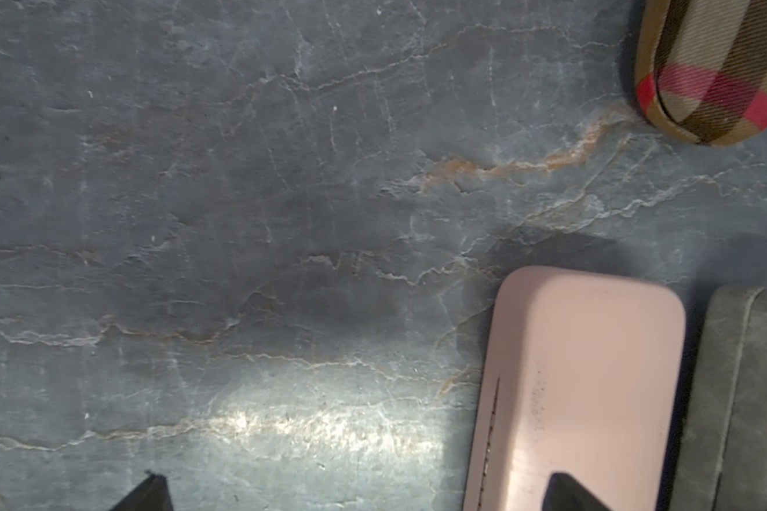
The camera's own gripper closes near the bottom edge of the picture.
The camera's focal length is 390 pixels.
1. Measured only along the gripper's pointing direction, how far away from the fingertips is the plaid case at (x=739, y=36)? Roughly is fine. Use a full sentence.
Looking down the gripper's axis, the fingertips are behind the plaid case at (x=739, y=36) by 10 cm.
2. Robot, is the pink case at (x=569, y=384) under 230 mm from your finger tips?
yes
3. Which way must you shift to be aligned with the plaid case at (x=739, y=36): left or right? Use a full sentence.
Horizontally, the plaid case at (x=739, y=36) is offset from the gripper to the right.
